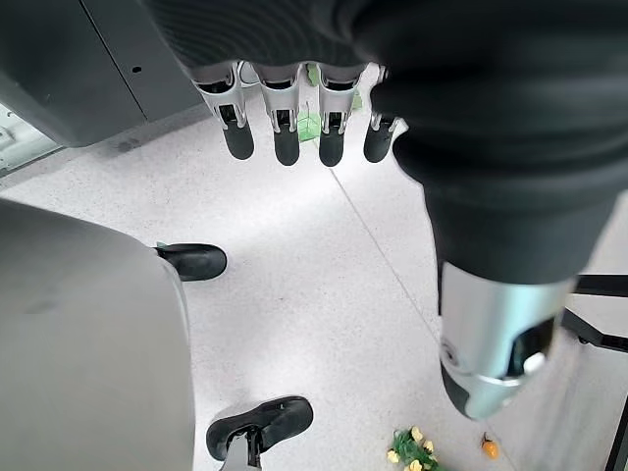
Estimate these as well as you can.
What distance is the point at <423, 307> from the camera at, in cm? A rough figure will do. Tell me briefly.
Measured from the camera, the point at <423, 307> is 73 centimeters away.

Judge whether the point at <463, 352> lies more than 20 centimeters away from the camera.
No

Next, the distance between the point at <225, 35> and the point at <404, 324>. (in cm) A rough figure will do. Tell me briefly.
The real-world distance between the point at <225, 35> and the point at <404, 324> is approximately 70 centimeters.

